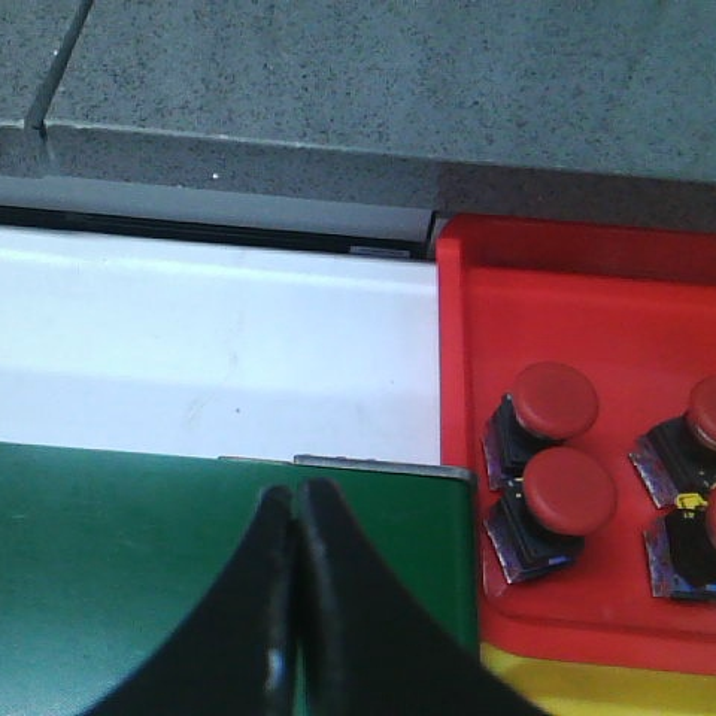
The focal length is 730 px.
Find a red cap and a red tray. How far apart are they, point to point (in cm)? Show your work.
Red cap: at (569, 491), depth ≈ 30.0 cm
Red tray: at (651, 312), depth ≈ 44.3 cm
Gap in the image plane ≈ 12.9 cm
Depth gap = 44.3 - 30.0 = 14.3 cm
Total distance = √(gap in the image plane² + depth gap²) = √(12.9² + 14.3²) = 19.3 cm
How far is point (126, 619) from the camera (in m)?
0.28
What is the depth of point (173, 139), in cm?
39.1
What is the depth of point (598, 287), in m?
0.45
